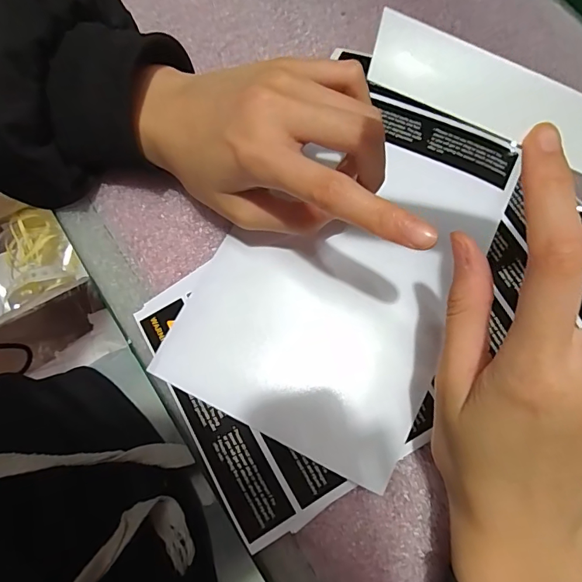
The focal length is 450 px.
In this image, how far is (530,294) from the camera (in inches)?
5.08

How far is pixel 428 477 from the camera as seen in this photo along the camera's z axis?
0.700ft

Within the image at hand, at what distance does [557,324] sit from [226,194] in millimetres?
143

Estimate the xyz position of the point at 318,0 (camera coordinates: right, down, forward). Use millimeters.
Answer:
(18, -186, 286)

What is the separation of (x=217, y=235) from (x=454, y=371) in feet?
0.482

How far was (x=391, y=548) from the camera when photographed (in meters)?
0.206

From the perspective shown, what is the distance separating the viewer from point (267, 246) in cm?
23.9

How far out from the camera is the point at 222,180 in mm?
200

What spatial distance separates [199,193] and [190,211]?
36 mm

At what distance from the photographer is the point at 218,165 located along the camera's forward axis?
19.6 centimetres

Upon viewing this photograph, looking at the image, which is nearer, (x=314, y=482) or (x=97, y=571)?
(x=314, y=482)

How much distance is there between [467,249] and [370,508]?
0.431ft

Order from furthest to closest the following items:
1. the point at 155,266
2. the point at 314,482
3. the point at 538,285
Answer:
the point at 155,266 → the point at 314,482 → the point at 538,285

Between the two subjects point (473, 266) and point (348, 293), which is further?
point (348, 293)

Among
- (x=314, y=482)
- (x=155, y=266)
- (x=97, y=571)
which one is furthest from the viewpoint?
(x=97, y=571)

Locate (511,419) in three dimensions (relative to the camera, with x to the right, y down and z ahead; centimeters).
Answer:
(6.9, 4.1, 14.0)

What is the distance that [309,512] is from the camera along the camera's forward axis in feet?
0.689

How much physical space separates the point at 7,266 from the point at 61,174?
2.839 feet

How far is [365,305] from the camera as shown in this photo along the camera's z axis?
0.225 metres

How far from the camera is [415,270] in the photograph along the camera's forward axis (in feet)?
0.756

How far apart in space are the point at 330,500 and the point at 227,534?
29.8 cm

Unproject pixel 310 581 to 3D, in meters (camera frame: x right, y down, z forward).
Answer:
(0.009, 0.135, 0.206)
